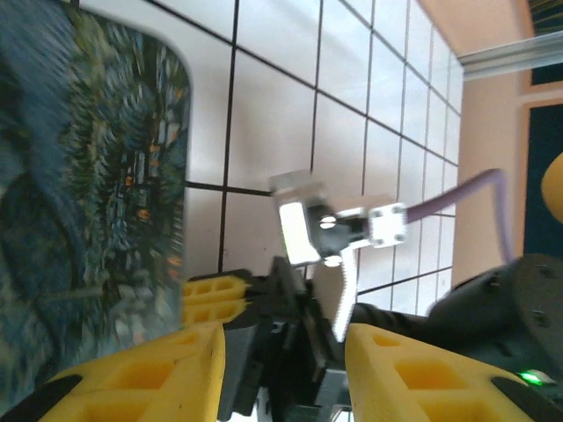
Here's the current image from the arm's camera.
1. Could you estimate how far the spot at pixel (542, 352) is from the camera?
13.3 cm
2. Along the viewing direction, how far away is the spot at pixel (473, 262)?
71.0 cm
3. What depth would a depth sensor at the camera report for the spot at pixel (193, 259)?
22.4 cm
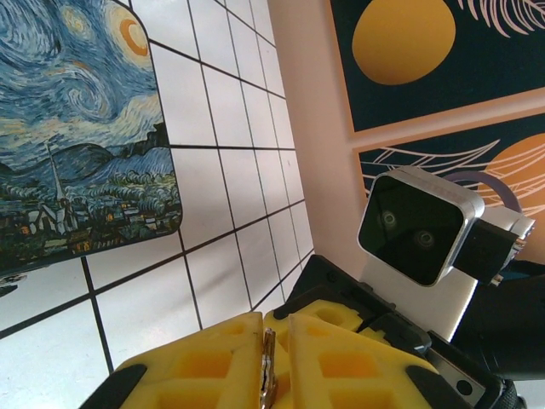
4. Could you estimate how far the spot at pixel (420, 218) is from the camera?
14.5 cm
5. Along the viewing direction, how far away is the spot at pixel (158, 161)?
18.5 cm
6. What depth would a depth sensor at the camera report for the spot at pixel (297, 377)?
6.2 cm
